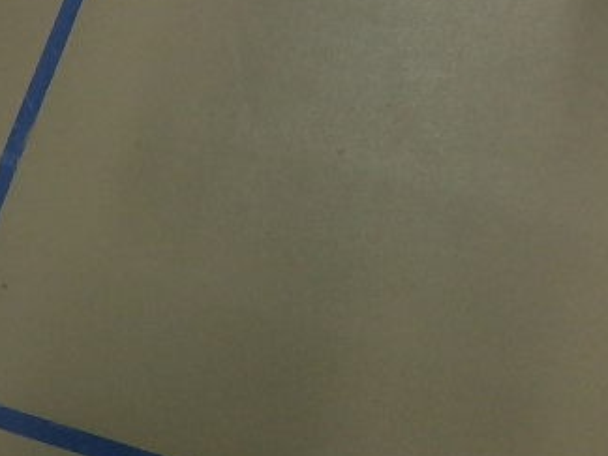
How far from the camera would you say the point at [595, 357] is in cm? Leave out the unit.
41.1
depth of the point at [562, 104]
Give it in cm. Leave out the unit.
43.8
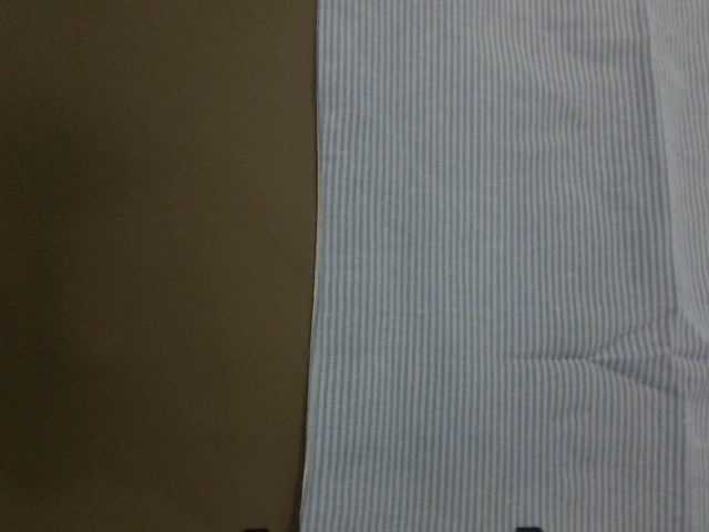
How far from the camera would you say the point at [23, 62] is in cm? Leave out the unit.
17.6
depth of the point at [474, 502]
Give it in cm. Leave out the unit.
17.1
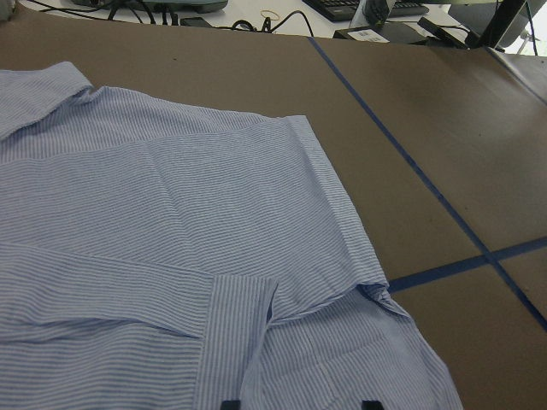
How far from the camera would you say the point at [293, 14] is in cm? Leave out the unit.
89.7
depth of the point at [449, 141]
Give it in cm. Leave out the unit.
48.9
